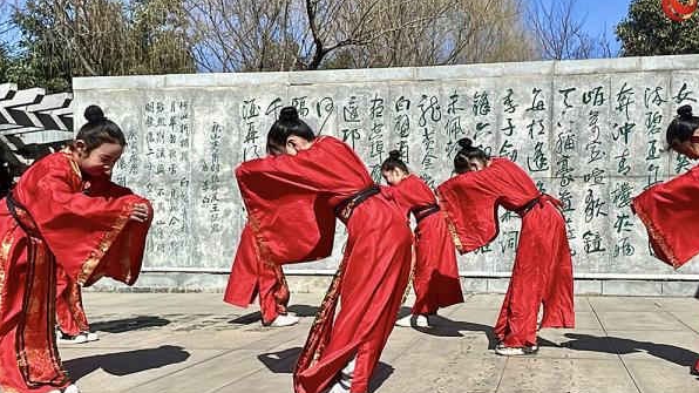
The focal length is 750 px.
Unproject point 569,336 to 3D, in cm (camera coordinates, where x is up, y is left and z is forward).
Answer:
(-110, -174, 586)

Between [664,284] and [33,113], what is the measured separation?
1021 cm

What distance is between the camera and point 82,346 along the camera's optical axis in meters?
5.65

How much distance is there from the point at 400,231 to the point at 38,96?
1031cm

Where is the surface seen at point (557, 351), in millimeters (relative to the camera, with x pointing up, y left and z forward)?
(-1075, -1445, 5140)

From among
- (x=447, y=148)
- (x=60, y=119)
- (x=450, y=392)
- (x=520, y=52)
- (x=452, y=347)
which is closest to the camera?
(x=450, y=392)

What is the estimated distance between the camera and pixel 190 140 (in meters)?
9.77

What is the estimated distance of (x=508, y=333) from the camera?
508 cm

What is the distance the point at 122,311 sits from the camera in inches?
311

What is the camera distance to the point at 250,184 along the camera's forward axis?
3938 millimetres

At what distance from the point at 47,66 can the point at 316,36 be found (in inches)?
281

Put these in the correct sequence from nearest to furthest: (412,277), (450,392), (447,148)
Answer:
(450,392)
(412,277)
(447,148)

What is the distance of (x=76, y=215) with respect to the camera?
3734mm

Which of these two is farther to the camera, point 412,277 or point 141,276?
point 141,276

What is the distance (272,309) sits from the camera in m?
6.68

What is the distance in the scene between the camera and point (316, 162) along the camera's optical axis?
3.69m

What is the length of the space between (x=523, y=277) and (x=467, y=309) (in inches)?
108

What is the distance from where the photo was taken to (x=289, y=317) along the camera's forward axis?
22.2ft

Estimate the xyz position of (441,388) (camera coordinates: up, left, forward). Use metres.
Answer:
(-1.04, -0.50, 4.03)

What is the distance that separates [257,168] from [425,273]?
2.92 metres

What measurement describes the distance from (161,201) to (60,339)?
4.00 metres

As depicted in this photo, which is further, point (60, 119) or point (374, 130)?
point (60, 119)

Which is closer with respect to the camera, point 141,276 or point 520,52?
point 141,276
